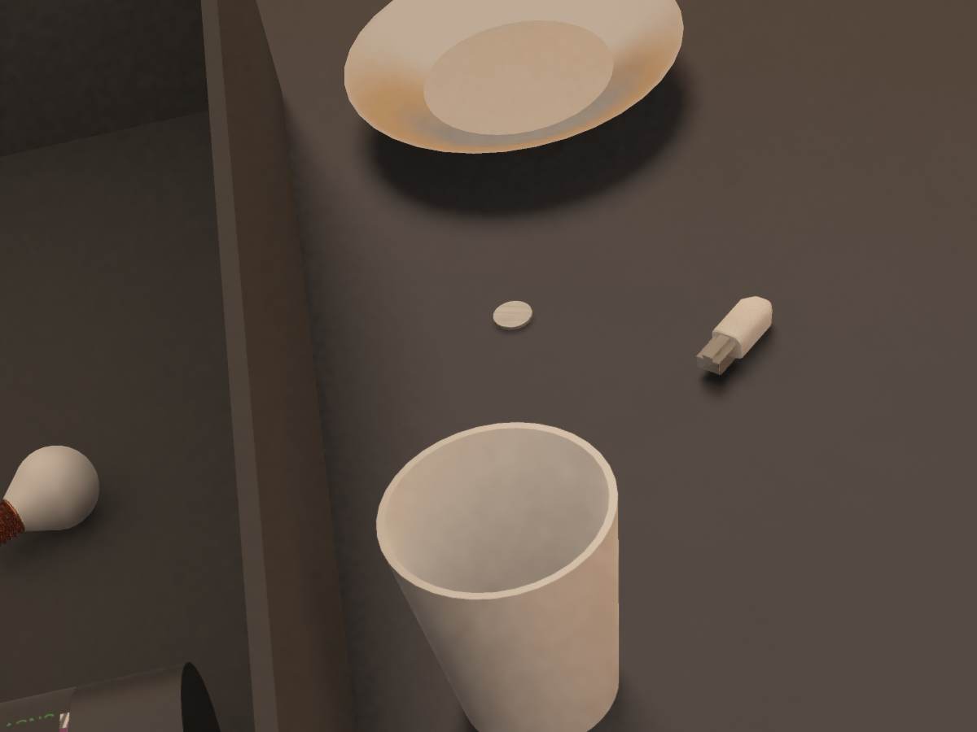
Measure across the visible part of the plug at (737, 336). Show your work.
Physical size ≈ 1.7 cm
Edges: (721, 322), (750, 348)
Size in the image = √((750 − 721)² + (348 − 322)²) = 39 px
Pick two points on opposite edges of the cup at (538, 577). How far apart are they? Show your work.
Physical size ≈ 8.2 cm
Edges: (395, 577), (618, 577)
Size in the image = 618 − 395 = 223 px
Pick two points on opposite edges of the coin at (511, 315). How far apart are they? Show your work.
Physical size ≈ 1.8 cm
Edges: (492, 315), (532, 315)
Size in the image = 532 − 492 = 40 px
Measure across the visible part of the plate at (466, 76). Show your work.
Physical size ≈ 16.6 cm
Edges: (344, 76), (663, 76)
Size in the image = 663 − 344 = 319 px
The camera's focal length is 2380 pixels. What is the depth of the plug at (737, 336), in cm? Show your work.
Depth = focal length × physical size ÷ size in the image = 2380 × 1.7 ÷ 39 = 103.7 cm
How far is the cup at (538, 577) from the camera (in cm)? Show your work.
Depth = focal length × physical size ÷ size in the image = 2380 × 8.2 ÷ 223 = 87.5 cm
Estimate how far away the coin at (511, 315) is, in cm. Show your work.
Depth = focal length × physical size ÷ size in the image = 2380 × 1.8 ÷ 40 = 107.1 cm
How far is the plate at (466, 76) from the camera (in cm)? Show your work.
Depth = focal length × physical size ÷ size in the image = 2380 × 16.6 ÷ 319 = 123.8 cm
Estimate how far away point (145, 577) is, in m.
0.997
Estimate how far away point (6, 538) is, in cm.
100.9
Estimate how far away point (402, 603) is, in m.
0.965
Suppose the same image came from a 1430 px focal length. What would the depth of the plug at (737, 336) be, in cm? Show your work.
Depth = focal length × physical size ÷ size in the image = 1430 × 1.7 ÷ 39 = 62.3 cm
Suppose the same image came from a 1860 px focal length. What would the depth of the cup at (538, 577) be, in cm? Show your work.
Depth = focal length × physical size ÷ size in the image = 1860 × 8.2 ÷ 223 = 68.4 cm
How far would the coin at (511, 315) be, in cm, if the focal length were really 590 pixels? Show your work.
Depth = focal length × physical size ÷ size in the image = 590 × 1.8 ÷ 40 = 26.6 cm
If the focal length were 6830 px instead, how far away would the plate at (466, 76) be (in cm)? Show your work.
Depth = focal length × physical size ÷ size in the image = 6830 × 16.6 ÷ 319 = 355.4 cm
